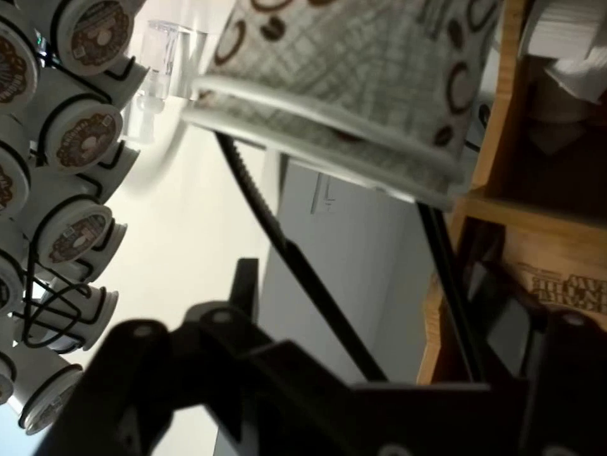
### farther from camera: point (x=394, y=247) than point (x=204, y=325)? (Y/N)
Y

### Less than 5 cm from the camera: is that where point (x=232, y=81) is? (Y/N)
N

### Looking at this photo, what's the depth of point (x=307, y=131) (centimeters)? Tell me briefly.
Close to 11.9 cm.

